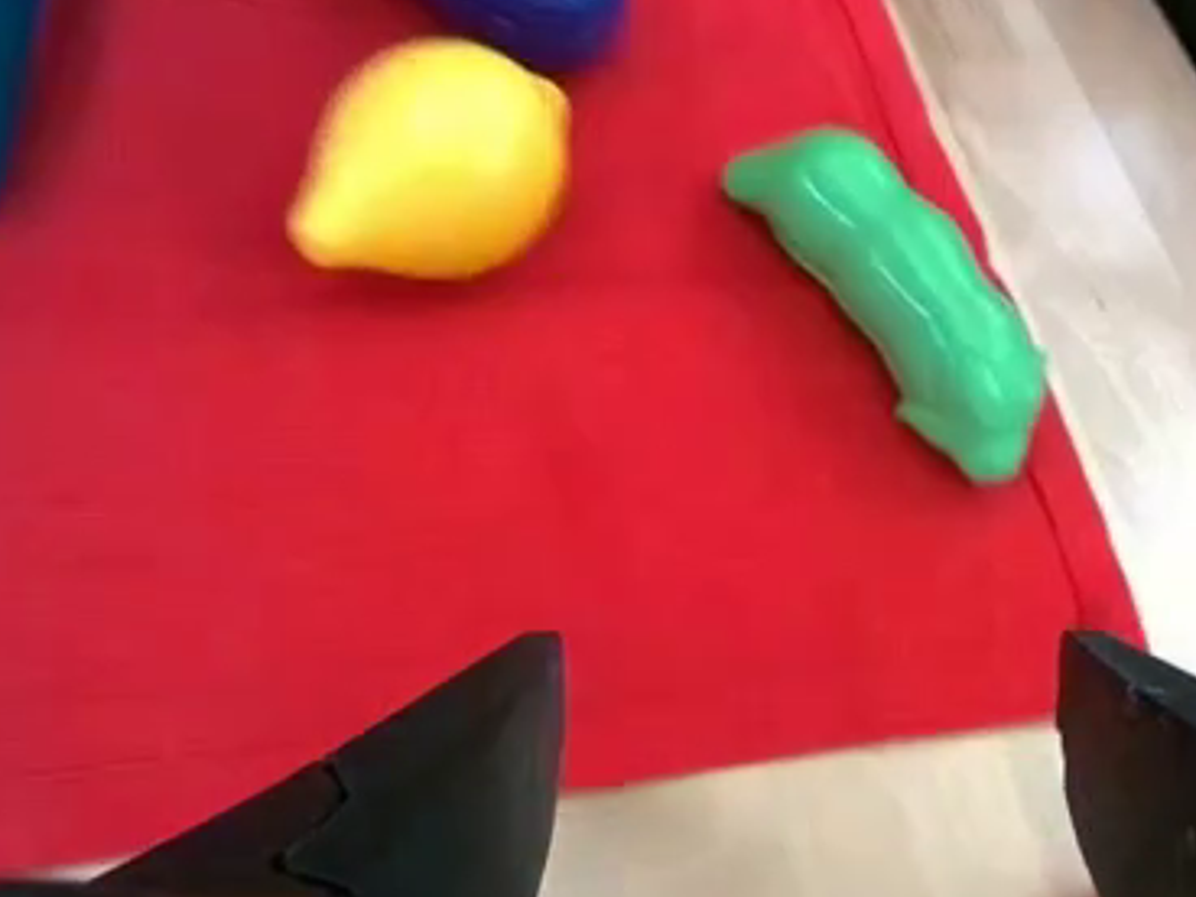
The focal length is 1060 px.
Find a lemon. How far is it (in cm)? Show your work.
Pixel: (427, 206)
Opposite edges: (315, 146), (564, 172)
Size in the image = sqrt((564 - 315)^2 + (172 - 146)^2) = 250 px
Actual size: about 4.5 cm
Distance = focal length * actual size / size in the image = 1060 * 4.5 / 250 = 19.1 cm
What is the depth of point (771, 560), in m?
0.193
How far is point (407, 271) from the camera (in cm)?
20.0
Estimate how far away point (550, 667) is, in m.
0.099
